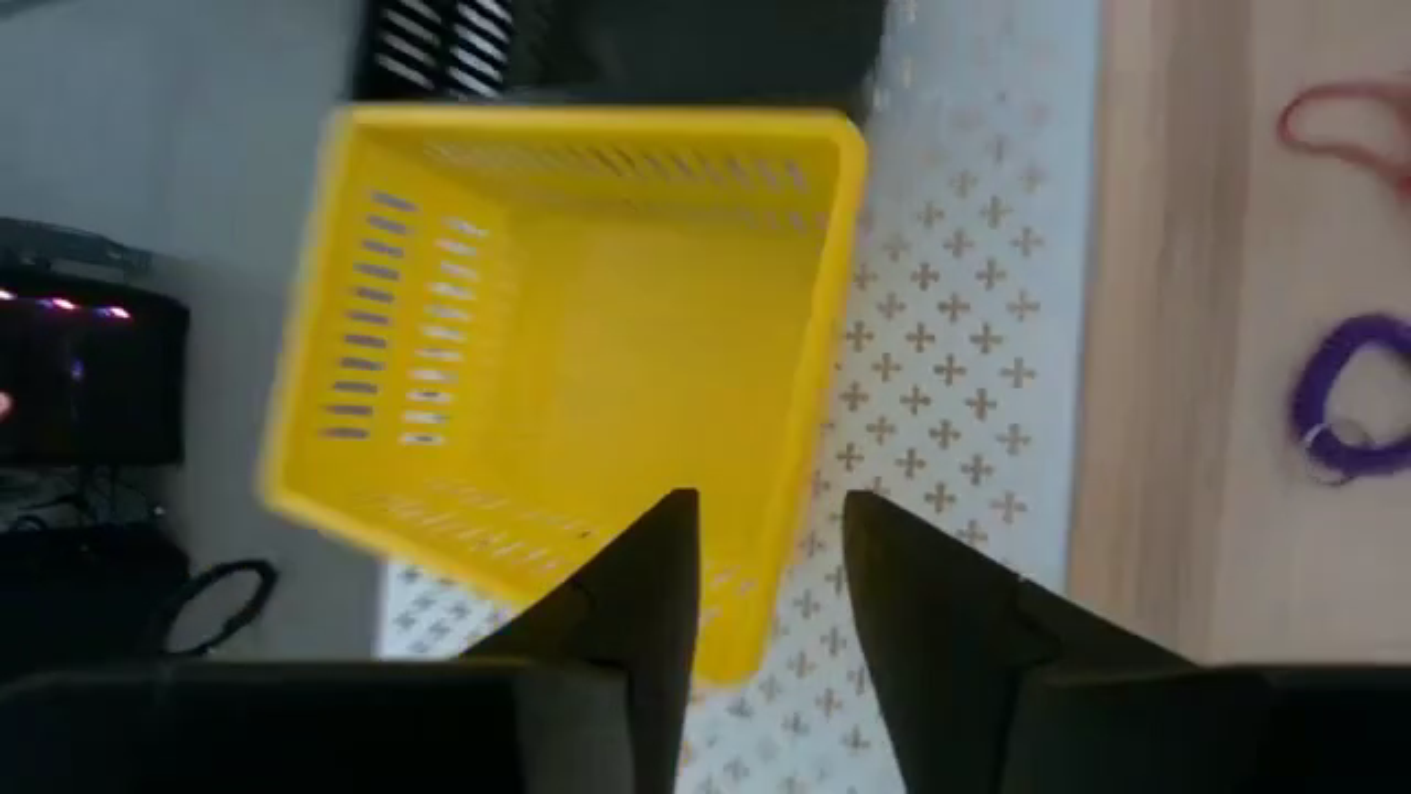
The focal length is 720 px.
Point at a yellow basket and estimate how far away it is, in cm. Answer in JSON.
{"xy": [561, 338], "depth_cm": 23.3}
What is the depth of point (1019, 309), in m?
0.173
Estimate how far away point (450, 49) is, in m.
0.235
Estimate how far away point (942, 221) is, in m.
0.182
